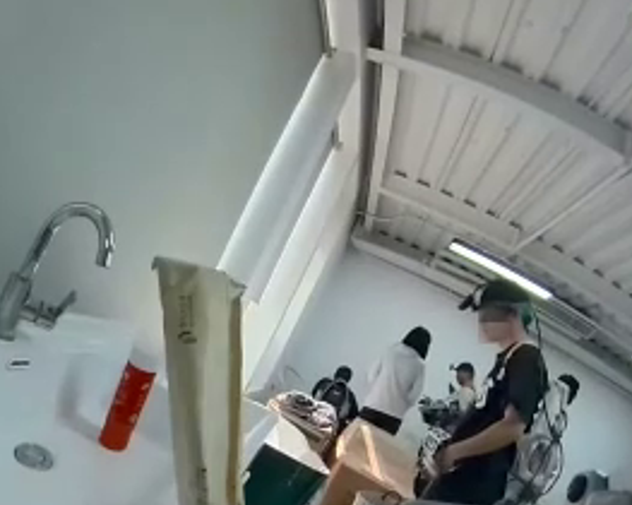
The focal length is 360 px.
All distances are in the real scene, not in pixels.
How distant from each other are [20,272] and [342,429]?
2.83 m

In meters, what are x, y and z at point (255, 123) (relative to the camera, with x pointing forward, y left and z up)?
(1.569, 0.236, 0.556)

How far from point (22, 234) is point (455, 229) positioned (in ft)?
12.67

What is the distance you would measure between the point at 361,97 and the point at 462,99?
668mm

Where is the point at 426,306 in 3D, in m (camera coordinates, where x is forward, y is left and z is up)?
(4.203, -1.260, -0.574)

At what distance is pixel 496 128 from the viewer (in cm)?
255.7

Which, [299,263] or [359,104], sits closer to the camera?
[359,104]

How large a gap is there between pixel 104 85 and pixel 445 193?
3388mm

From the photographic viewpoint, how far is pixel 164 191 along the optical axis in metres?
1.09

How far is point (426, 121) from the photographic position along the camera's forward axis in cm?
283.5

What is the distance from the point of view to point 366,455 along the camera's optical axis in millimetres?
2262

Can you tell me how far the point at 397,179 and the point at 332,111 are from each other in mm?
1795

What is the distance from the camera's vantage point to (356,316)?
13.683 ft

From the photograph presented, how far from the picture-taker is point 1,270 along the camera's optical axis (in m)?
0.57

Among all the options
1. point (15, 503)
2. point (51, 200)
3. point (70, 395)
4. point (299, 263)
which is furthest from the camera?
point (299, 263)

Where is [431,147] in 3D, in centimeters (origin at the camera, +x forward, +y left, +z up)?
(310.5, -94.5, 85.7)

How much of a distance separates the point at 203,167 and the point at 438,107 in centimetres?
197.9

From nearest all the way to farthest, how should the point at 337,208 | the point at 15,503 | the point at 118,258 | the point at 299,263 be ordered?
the point at 15,503
the point at 118,258
the point at 299,263
the point at 337,208

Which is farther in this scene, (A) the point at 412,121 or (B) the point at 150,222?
(A) the point at 412,121

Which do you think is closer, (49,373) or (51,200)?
(49,373)

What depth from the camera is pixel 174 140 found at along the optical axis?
1055 millimetres

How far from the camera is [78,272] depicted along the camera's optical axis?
31.83 inches

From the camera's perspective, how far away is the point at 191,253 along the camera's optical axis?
141.9cm
